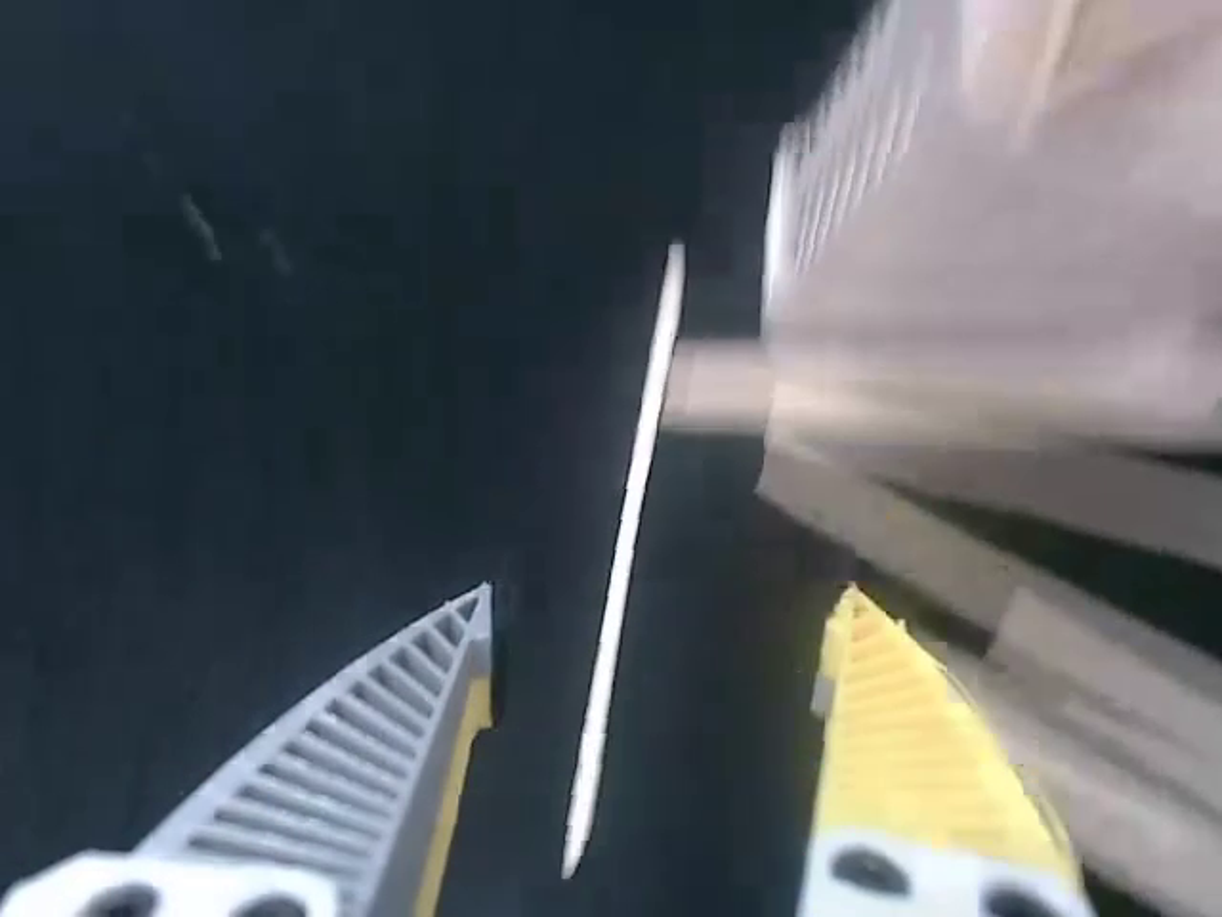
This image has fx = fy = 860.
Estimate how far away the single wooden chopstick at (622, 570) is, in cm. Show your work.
True size ≈ 23.1 cm
Endpoints: (569, 878), (680, 242)
Size in the image = √((680 − 569)² + (878 − 242)²) = 646 px
Distance from the camera = focal length × true size / size in the image = 860 × 23.1 / 646 = 30.8 cm
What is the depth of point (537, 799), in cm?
28.6
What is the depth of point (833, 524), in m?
0.308
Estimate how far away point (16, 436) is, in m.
0.325
